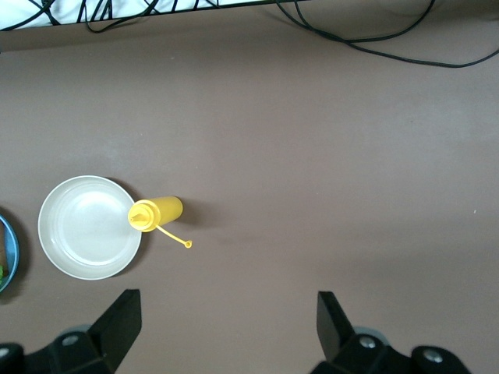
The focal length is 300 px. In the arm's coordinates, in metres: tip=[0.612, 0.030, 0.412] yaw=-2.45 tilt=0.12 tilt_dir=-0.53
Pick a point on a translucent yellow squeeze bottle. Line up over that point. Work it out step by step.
Translucent yellow squeeze bottle: at (148, 214)
Going straight down, the gripper lands at: (253, 218)
Offset right in the picture: about -0.146 m
Offset up in the picture: about 0.023 m
Picture right, in the arm's axes = (cos(yaw), sin(yaw)) = (cos(-2.45), sin(-2.45)) = (-0.770, -0.638)
Picture up, in the arm's axes = (-sin(yaw), cos(yaw)) = (0.638, -0.770)
Move = offset right * picture right + offset up * picture up = -0.146 * (-0.770, -0.638) + 0.023 * (0.638, -0.770) = (0.127, 0.075) m
Goal = tip + move = (0.612, 0.030) + (0.127, 0.075) = (0.739, 0.105) m
Length of the move = sqrt(0.127^2 + 0.075^2) = 0.147 m
Lined up before moving (within 0.02 m)? 0.147 >= 0.02, so no
